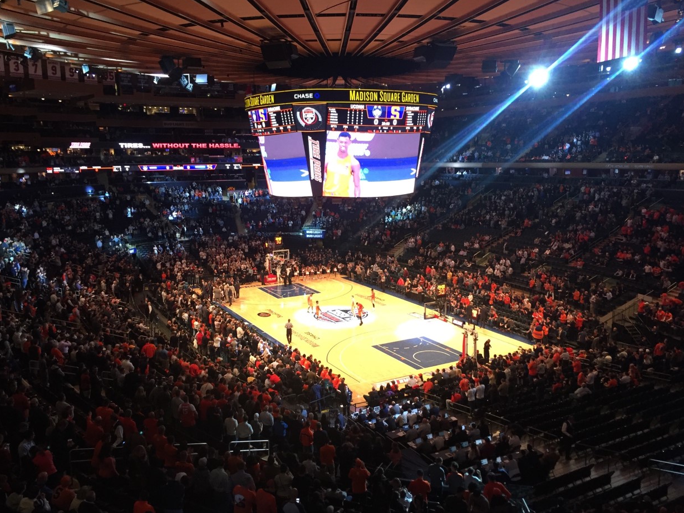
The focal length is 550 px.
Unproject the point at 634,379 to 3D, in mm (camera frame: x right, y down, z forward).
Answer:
(7197, 3036, 13394)

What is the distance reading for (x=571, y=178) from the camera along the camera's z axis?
30.3 meters

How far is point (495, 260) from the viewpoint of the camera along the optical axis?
88.1ft

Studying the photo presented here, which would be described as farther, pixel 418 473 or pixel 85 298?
pixel 85 298

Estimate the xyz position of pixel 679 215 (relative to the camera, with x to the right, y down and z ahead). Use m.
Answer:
(13.93, -1.69, 22.42)

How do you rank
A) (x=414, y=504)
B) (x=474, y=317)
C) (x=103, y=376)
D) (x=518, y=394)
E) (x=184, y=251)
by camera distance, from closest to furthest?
(x=414, y=504) → (x=103, y=376) → (x=518, y=394) → (x=474, y=317) → (x=184, y=251)

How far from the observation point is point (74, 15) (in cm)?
804

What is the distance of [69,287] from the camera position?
20.4 metres

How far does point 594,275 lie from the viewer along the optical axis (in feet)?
74.7

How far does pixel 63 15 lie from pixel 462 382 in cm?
1167

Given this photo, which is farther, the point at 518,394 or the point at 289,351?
the point at 289,351

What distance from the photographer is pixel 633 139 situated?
28.0 meters

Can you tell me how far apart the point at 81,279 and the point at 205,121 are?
89.2 ft

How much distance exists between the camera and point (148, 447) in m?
7.72

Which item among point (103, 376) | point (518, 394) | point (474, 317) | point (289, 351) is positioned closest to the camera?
point (103, 376)

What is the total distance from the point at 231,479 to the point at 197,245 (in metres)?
27.9

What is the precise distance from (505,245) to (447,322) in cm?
626

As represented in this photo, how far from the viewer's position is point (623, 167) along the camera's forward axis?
89.2ft

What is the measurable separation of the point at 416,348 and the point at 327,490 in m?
13.4

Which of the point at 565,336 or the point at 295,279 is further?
the point at 295,279

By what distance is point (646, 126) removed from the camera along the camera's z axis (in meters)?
28.0

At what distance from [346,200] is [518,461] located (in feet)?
113

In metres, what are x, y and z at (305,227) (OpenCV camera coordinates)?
(-2.62, -2.12, 39.57)
